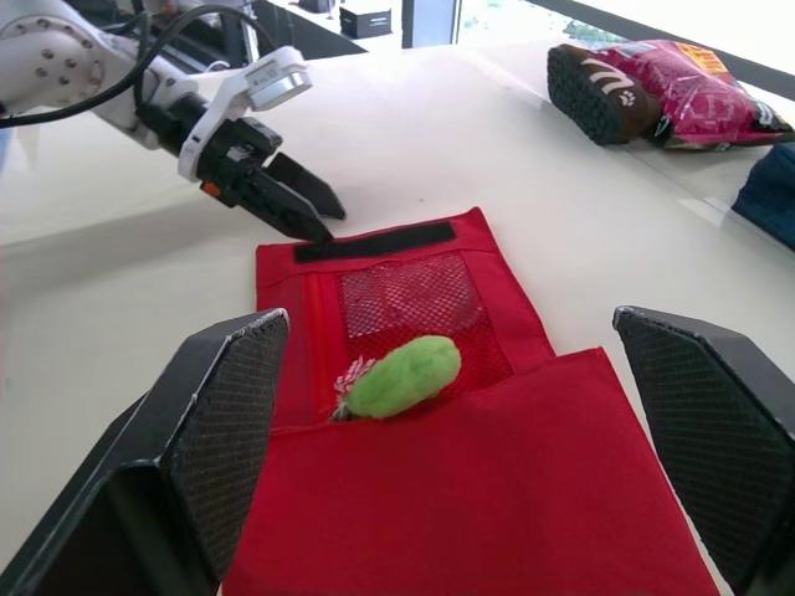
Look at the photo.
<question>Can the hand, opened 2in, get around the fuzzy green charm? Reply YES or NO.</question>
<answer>YES.</answer>
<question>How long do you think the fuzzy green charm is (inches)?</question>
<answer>Best guess, 2.5in.</answer>
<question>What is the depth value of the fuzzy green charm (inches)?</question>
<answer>Depth: 8.7in.</answer>
